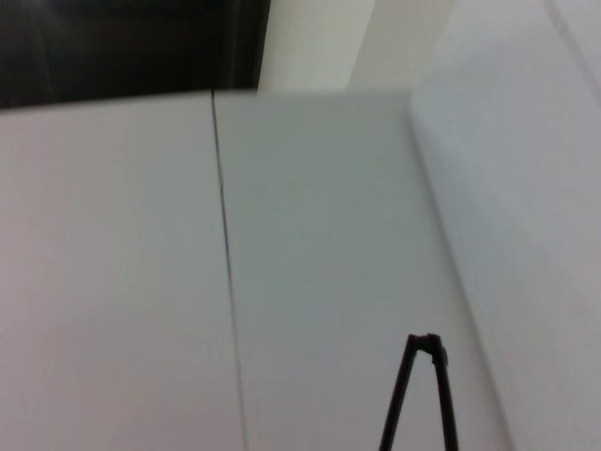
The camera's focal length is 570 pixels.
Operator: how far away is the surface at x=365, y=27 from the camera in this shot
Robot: The depth is 1182 millimetres.
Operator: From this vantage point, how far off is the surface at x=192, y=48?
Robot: Estimated at 2022 millimetres.
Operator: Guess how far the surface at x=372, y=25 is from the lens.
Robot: Its depth is about 1153 millimetres.
